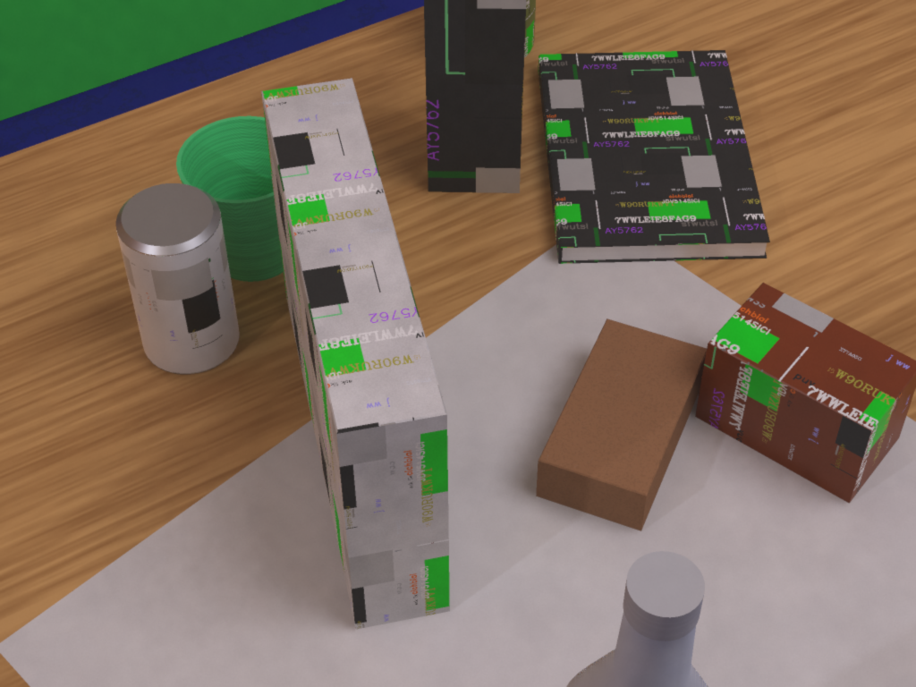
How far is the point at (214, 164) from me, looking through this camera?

approx. 1.126 metres

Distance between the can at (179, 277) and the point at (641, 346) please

approx. 0.302 metres

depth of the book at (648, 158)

approx. 1.192 metres

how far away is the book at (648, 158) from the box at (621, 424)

approx. 0.278 metres

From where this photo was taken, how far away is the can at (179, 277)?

approx. 0.999 metres

